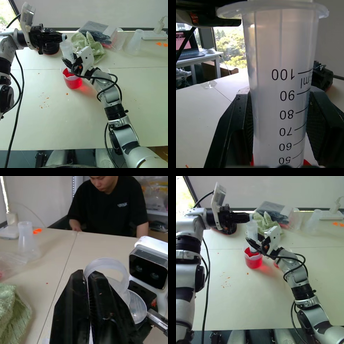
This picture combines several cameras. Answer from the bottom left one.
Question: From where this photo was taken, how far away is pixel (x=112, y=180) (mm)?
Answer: 893

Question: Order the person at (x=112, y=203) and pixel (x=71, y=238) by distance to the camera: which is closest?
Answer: pixel (x=71, y=238)

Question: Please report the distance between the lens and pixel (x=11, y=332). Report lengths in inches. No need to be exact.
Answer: 11

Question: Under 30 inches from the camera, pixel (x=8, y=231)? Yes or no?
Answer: Yes.

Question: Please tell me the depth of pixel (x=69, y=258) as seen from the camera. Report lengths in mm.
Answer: 554

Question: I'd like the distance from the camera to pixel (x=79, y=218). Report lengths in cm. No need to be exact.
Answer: 111

